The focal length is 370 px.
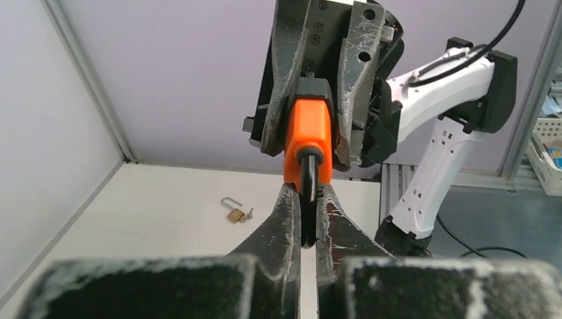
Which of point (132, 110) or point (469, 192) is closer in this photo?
point (469, 192)

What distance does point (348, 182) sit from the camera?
89.2 cm

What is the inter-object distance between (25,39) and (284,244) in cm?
91.4

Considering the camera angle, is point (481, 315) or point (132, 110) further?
point (132, 110)

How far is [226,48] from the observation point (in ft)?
2.665

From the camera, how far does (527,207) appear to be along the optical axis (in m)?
0.760

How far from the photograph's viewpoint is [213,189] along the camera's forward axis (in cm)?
93.2

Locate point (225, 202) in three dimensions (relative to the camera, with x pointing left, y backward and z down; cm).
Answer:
(12.8, -89.3, 10.2)

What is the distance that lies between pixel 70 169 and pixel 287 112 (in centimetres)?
90.9

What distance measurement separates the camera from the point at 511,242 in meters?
0.707

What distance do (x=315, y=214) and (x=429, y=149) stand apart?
1.576 ft

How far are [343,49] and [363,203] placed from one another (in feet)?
2.216

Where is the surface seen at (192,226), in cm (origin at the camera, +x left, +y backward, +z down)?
(19.6, -85.3, 15.0)

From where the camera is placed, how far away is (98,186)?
99.7cm

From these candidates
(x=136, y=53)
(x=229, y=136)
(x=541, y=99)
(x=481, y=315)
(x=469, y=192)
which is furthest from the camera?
(x=229, y=136)

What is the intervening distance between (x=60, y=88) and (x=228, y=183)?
442mm

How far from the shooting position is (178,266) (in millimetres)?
36

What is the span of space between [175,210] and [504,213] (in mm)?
743

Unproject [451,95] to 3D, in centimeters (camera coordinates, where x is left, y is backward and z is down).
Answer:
(-20.4, -42.2, -7.6)

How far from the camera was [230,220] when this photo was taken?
2.786 feet

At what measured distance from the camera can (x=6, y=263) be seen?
79.7 centimetres

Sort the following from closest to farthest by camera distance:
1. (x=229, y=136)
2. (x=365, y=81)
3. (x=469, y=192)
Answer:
(x=365, y=81), (x=469, y=192), (x=229, y=136)

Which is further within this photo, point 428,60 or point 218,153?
point 218,153
